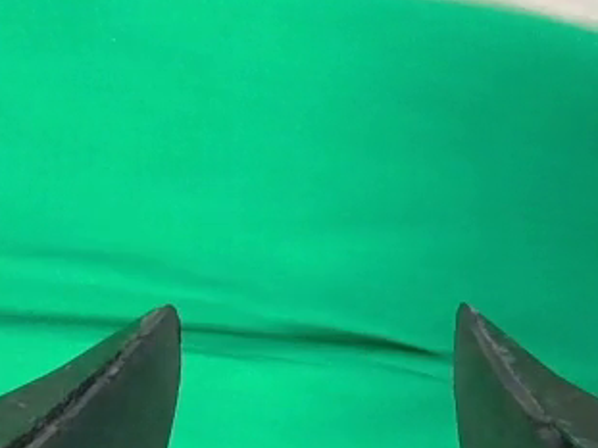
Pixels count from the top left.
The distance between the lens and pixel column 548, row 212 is two hundred forty-eight millimetres.
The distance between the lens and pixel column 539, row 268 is two hundred fifty-one millimetres.
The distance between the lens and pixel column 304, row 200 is two hundred forty-eight millimetres.
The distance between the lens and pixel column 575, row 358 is two hundred fifty-eight millimetres.
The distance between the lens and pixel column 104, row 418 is one hundred four millimetres.
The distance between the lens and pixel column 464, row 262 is two hundred fifty-two millimetres.
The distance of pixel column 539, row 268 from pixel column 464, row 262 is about twenty-six millimetres.
